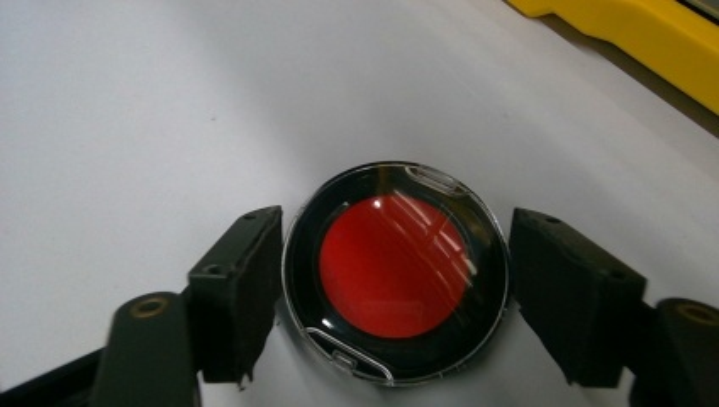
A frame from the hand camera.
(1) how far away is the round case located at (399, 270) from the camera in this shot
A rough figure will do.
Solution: 10 centimeters
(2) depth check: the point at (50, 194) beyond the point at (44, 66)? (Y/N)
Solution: N
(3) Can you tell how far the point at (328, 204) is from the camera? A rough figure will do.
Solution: 11 centimeters
